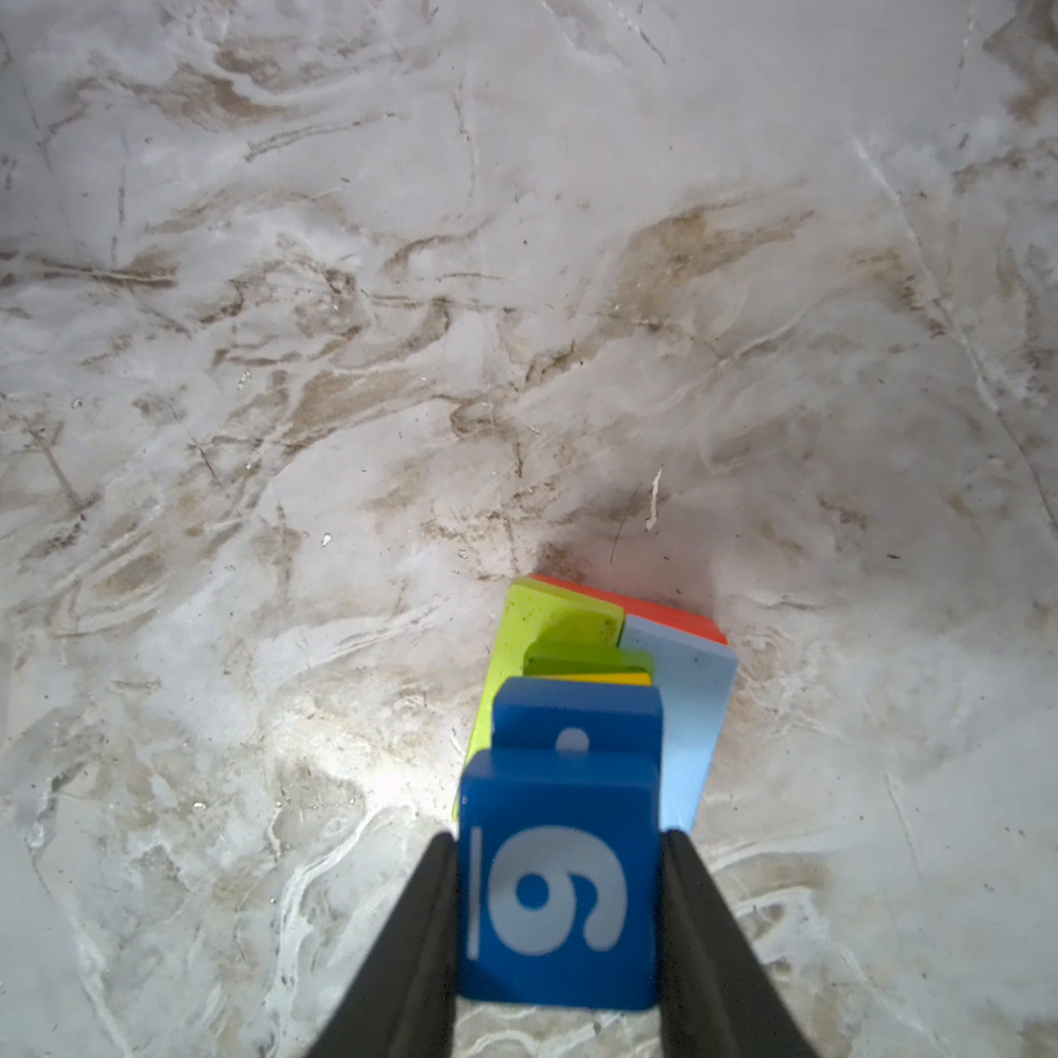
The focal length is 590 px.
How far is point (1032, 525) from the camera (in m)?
0.177
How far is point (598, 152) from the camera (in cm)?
18.9
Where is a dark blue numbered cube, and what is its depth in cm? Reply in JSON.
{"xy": [557, 817], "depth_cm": 8.3}
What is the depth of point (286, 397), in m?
0.202
